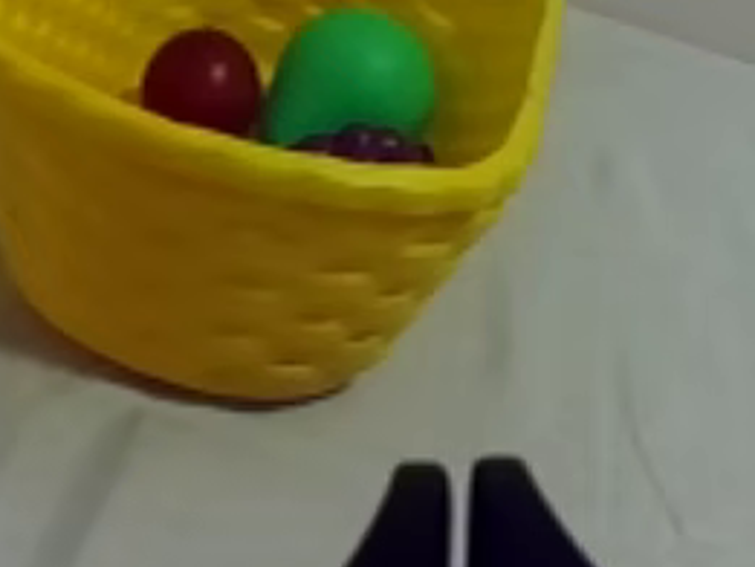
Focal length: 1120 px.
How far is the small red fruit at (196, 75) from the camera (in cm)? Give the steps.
True span ~ 4.4 cm
Edge pixels: (149, 65), (259, 89)
Span in the image = sqrt((259 - 149)**2 + (89 - 65)**2) = 113 px
Distance = focal length * true span / span in the image = 1120 * 4.4 / 113 = 43.6 cm
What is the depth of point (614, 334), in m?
0.430
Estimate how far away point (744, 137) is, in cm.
58.4
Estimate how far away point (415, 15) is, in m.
0.460
